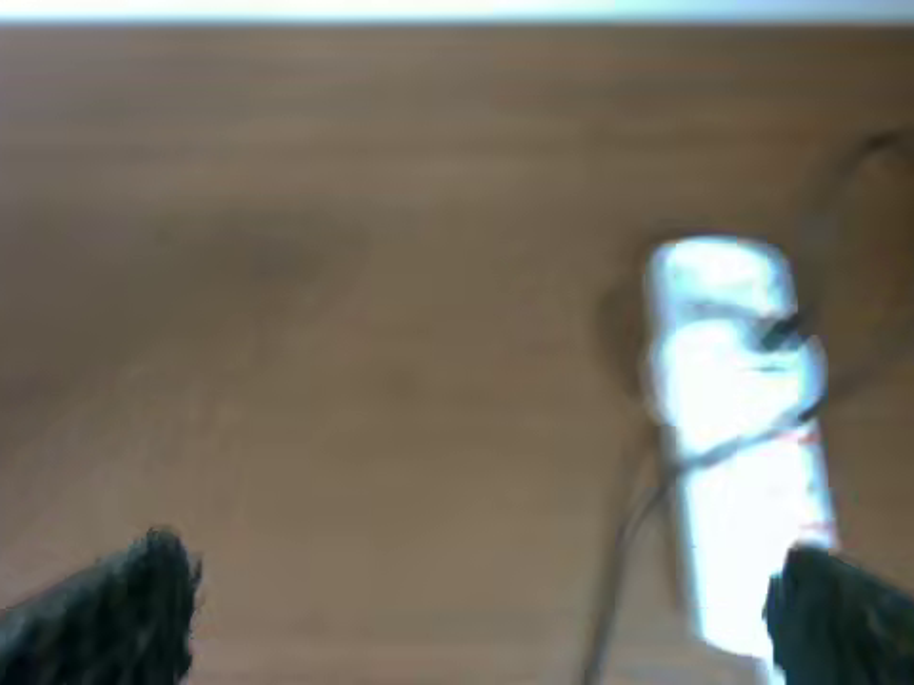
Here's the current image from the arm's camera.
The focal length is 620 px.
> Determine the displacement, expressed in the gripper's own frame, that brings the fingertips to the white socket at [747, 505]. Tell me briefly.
You'd move 4.9 in right, 4.9 in down and 6.5 in forward.
